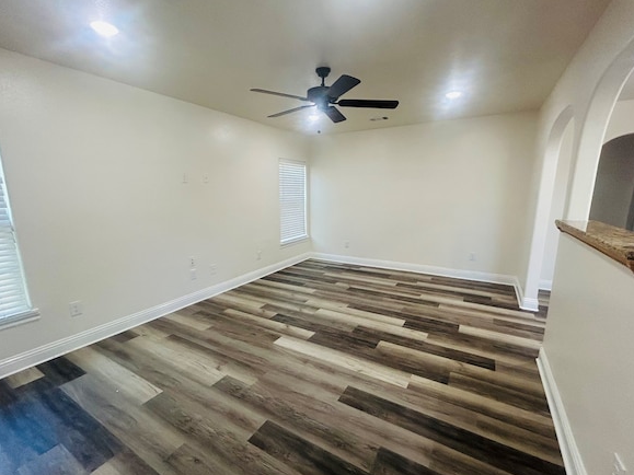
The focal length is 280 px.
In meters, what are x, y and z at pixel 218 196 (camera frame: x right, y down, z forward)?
(-1.39, -0.57, 3.94)

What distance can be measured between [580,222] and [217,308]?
3.61 m

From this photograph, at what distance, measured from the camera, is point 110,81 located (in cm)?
272

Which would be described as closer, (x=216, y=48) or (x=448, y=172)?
(x=216, y=48)

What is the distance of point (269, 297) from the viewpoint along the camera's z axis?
3.86 m

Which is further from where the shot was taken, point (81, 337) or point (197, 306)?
point (197, 306)

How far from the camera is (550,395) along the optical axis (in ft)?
6.35

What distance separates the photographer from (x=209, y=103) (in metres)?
3.48

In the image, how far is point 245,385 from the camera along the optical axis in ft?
6.92

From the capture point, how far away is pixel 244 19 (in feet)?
5.93

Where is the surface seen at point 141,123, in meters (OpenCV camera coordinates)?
(-1.88, -1.22, 2.99)

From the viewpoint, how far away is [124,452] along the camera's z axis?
5.14ft

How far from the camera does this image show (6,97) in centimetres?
215

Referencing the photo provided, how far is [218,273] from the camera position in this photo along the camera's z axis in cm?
402

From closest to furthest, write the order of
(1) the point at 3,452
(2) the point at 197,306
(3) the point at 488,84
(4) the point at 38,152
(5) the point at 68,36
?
(1) the point at 3,452 < (5) the point at 68,36 < (4) the point at 38,152 < (3) the point at 488,84 < (2) the point at 197,306

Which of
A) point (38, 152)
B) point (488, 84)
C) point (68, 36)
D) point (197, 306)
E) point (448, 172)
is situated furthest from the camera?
point (448, 172)

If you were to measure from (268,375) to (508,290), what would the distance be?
365 cm

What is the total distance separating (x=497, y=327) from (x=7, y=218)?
15.1 ft

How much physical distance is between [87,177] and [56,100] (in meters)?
0.66

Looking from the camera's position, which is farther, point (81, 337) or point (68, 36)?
point (81, 337)

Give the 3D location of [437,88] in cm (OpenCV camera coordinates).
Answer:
(127, -157, 299)

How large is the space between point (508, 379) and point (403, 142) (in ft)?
12.4

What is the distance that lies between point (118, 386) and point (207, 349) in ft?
2.28
